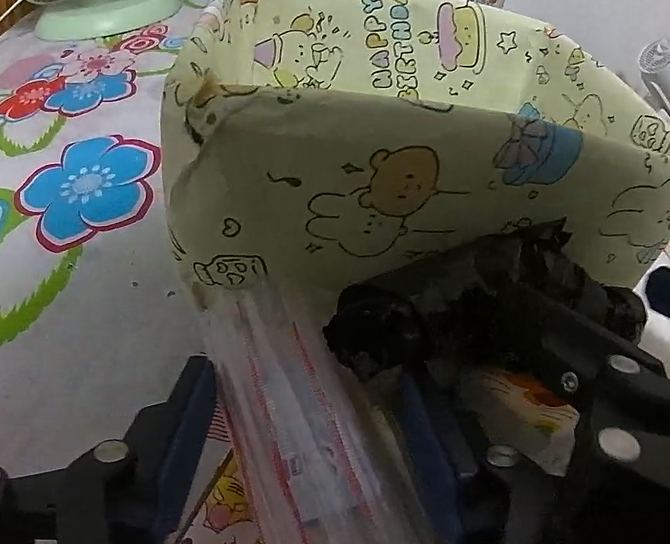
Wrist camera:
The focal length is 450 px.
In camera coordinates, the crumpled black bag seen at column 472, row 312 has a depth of 11.8 cm.
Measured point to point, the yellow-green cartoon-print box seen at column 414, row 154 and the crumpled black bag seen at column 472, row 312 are 4.6 cm apart.
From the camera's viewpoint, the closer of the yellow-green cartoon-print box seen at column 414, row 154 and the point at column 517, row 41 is the yellow-green cartoon-print box seen at column 414, row 154.
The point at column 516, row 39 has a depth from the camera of 22.2 cm.
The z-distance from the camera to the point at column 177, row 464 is 7.6 cm.
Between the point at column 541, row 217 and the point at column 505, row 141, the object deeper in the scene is the point at column 541, row 217.
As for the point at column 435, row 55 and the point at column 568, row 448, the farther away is the point at column 435, row 55.
